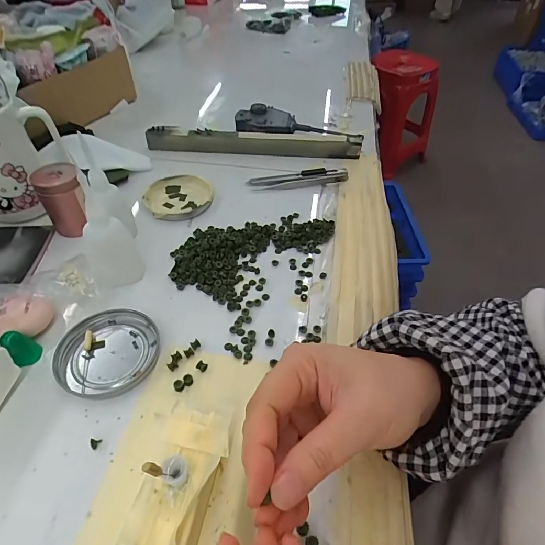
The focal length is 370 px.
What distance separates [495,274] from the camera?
5.316 ft

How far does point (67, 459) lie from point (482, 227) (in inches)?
69.13

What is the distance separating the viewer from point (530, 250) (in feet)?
5.293

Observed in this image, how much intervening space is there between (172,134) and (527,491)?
52.7cm

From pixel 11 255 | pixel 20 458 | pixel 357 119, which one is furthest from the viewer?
pixel 357 119

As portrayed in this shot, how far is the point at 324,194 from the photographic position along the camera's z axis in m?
0.461

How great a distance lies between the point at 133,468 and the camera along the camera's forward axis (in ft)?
0.802

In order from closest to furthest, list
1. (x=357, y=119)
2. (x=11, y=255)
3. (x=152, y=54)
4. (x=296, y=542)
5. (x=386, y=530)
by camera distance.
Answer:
(x=296, y=542) → (x=386, y=530) → (x=11, y=255) → (x=357, y=119) → (x=152, y=54)

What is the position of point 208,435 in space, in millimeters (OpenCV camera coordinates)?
(-39, 101, 227)

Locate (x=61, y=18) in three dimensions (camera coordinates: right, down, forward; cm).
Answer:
(-37.5, -45.2, 67.5)

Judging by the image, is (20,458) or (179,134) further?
(179,134)

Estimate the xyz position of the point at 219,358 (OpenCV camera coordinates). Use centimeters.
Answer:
(-4.4, 7.0, 30.2)

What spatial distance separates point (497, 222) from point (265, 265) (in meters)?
1.625

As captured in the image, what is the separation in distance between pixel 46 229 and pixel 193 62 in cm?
80.1

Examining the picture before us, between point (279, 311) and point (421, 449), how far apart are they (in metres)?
0.158

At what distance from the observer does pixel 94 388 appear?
0.926ft

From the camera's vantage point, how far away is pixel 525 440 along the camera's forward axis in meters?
0.234

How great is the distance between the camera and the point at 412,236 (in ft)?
3.479

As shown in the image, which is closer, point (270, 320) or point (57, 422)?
point (57, 422)

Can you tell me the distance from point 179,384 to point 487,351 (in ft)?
0.734

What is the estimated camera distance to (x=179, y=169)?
0.490m

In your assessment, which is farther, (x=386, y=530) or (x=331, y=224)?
(x=331, y=224)

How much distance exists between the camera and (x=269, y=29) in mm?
948
